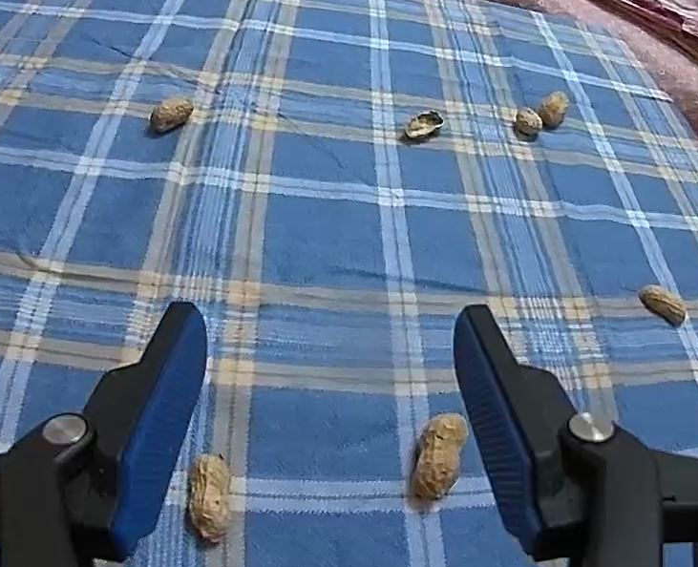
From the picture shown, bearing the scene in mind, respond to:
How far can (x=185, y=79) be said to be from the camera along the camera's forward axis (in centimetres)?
32.6

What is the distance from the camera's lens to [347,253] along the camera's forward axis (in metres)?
0.269

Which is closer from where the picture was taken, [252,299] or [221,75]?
[252,299]

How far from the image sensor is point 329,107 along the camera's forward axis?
335 mm

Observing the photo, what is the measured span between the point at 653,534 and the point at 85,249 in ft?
0.789

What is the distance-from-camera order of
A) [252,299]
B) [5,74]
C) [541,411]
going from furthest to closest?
[5,74] → [252,299] → [541,411]

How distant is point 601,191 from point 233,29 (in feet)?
0.874

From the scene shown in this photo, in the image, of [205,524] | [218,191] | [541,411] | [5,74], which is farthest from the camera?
[5,74]

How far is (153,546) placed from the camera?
178 mm

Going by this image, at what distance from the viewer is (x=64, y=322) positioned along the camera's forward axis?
220 mm

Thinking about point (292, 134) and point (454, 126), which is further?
point (454, 126)

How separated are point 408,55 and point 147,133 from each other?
194 mm

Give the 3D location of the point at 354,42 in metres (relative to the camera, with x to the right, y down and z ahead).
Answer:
(0.004, -0.167, 0.384)

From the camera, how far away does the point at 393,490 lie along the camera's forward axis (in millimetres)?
206

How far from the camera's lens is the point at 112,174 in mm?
271

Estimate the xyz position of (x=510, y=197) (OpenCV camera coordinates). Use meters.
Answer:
(0.090, -0.046, 0.315)

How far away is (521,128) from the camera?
351mm

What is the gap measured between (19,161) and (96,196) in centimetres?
5.1

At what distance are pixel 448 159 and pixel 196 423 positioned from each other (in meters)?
0.202

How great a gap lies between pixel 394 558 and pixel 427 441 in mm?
46

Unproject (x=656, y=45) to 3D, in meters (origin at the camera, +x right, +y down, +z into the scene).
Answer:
(0.454, -0.325, 0.719)

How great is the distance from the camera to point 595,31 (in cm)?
48.3

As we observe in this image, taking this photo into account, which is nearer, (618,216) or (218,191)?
(218,191)
